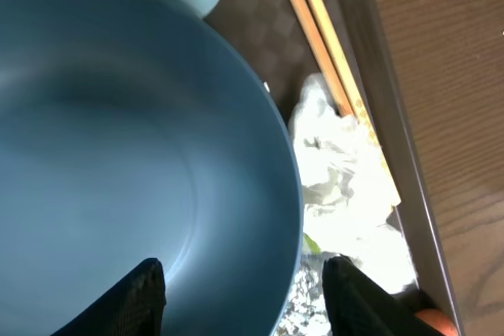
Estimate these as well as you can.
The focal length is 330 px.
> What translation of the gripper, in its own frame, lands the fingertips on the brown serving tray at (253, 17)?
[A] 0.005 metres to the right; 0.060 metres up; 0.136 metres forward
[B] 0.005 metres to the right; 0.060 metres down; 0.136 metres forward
A
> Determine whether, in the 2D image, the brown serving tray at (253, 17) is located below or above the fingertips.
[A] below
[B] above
B
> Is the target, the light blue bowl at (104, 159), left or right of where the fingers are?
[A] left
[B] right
A
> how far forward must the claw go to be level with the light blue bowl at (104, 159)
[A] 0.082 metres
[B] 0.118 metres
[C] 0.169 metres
A
